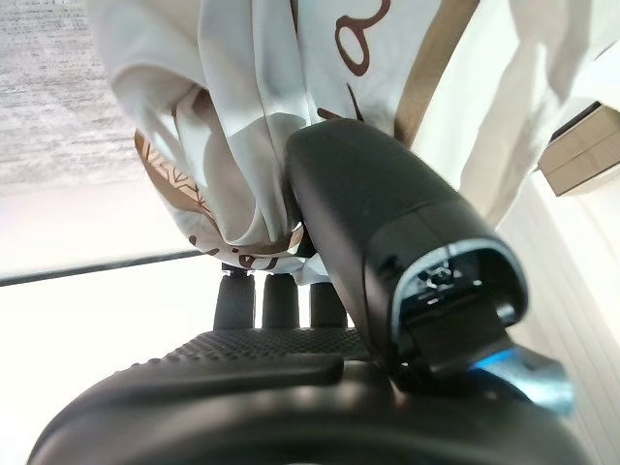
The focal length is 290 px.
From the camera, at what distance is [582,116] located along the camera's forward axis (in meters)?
2.125

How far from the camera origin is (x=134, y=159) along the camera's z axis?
1265 millimetres

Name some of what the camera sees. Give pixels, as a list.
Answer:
- cloth [241, 116]
